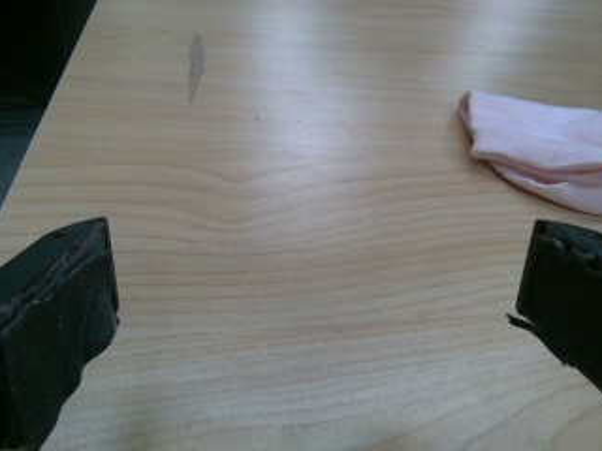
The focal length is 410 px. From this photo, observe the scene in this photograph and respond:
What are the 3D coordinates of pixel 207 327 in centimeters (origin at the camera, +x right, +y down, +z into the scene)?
(-2.9, 3.1, 12.3)

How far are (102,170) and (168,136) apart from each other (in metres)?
0.036

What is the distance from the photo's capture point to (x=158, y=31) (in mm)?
265

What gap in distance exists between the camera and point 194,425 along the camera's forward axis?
104 mm

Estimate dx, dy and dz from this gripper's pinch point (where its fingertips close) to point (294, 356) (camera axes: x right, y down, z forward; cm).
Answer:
(-0.5, 3.3, 0.9)

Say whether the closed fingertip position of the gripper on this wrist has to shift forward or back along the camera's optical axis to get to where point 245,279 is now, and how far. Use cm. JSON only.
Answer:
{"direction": "forward", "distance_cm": 2.4}

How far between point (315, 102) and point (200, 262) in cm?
13.1

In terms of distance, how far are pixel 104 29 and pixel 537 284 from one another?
0.282 meters

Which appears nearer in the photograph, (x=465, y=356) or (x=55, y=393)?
(x=55, y=393)

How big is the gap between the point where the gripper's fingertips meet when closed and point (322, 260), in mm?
37

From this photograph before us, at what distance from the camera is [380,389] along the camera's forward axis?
11.9cm

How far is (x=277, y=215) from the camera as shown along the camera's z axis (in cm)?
16.1

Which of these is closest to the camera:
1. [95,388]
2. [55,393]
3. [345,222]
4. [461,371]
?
[55,393]

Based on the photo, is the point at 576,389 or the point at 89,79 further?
the point at 89,79

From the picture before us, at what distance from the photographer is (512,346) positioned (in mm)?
137

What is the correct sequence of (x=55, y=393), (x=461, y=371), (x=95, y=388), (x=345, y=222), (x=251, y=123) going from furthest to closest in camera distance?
(x=251, y=123)
(x=345, y=222)
(x=461, y=371)
(x=95, y=388)
(x=55, y=393)

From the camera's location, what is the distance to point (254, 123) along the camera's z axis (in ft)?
0.673

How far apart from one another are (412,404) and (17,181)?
163 mm

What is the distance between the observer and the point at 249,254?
145mm

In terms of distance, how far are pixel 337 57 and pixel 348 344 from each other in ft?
0.701

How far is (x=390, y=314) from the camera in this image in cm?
13.8

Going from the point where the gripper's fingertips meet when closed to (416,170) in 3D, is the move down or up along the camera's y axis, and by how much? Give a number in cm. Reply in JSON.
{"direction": "up", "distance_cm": 3.3}

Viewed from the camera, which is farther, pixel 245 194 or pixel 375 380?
pixel 245 194

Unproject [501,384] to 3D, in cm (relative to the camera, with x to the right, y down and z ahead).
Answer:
(6.0, 4.8, 12.7)

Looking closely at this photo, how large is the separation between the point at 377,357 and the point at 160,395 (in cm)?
6.4

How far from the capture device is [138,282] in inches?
5.07

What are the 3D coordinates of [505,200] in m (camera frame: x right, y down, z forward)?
(0.094, -0.012, 0.194)
